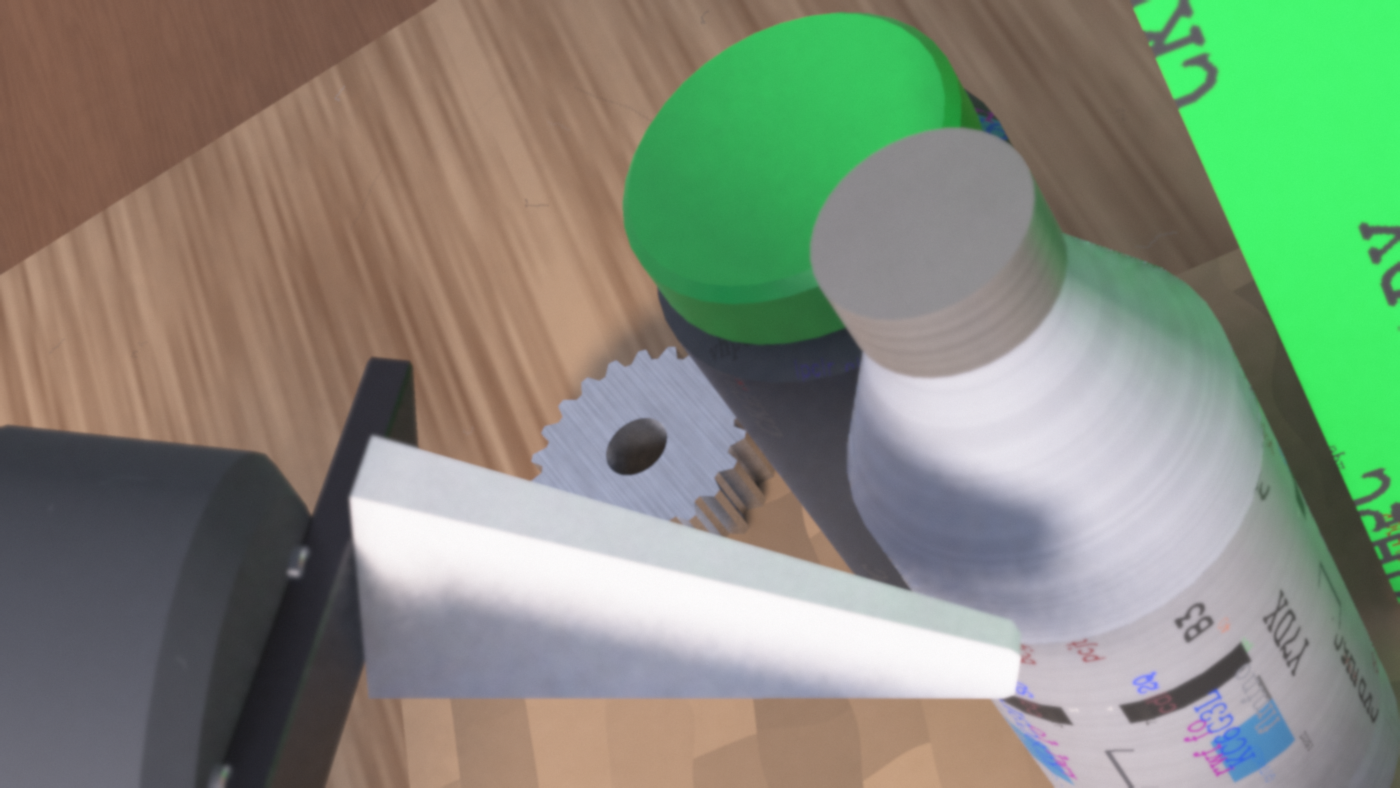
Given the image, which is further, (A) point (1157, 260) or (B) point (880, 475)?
(A) point (1157, 260)

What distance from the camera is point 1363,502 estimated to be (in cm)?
39.7

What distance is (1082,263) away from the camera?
32.9cm

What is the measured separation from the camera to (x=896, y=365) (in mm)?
321

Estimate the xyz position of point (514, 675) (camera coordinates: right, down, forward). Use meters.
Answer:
(-0.023, 0.035, 0.313)

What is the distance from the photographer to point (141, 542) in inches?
10.59

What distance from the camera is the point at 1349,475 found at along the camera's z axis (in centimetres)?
39.1

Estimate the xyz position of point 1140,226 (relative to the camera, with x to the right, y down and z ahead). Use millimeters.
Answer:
(86, -33, 495)

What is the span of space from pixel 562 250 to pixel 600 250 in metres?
0.010

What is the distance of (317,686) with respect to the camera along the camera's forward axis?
0.289 m

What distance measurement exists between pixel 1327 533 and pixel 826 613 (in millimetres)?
168

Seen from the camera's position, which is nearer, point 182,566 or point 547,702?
point 182,566

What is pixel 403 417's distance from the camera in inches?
12.69

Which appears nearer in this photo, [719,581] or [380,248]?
[719,581]

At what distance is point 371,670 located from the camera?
1.035 feet

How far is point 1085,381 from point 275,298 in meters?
0.310

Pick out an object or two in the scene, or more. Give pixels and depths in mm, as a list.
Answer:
- gear (663, 433): 505 mm

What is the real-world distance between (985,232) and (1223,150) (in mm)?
41
